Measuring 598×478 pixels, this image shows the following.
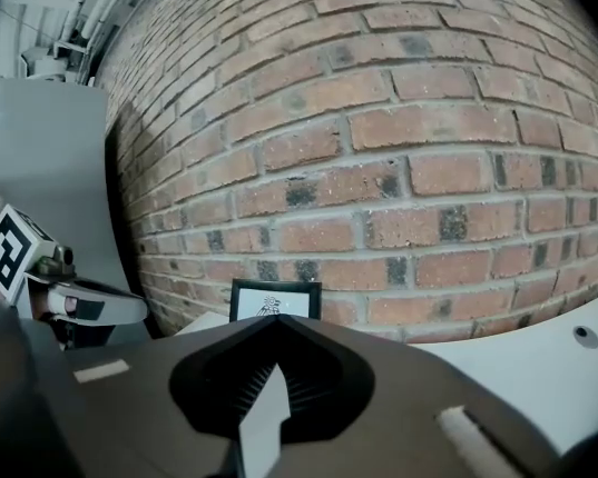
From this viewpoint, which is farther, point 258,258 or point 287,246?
point 258,258

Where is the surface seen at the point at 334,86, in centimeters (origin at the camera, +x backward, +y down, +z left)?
(-16.7, -19.2, -5.0)

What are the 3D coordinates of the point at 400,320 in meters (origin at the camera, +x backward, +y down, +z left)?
(-0.214, 0.117, -0.147)

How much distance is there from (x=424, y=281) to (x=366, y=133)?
0.648 feet

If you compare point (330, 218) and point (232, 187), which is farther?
point (232, 187)

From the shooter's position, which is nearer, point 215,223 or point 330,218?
point 330,218

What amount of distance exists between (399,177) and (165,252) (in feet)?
1.68

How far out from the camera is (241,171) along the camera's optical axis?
0.774 feet

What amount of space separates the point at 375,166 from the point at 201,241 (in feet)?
1.06

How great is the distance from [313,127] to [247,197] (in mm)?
136

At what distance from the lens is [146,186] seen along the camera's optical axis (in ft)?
1.09

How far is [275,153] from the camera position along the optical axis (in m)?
0.21

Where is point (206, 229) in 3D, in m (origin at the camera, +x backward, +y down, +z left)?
(-0.288, -0.017, 0.173)

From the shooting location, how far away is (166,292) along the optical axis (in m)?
0.41

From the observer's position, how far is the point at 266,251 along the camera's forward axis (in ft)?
0.84

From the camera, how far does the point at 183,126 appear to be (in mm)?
250

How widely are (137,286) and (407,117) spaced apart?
35.84 inches

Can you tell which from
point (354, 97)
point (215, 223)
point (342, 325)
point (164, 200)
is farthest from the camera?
point (164, 200)

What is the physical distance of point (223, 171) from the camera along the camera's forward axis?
24.6 cm

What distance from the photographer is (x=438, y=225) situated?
0.17 metres

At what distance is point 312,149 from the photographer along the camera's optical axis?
0.20 meters

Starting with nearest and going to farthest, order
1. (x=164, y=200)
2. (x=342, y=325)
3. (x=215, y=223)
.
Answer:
(x=342, y=325) → (x=215, y=223) → (x=164, y=200)

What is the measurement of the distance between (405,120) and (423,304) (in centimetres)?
23.2
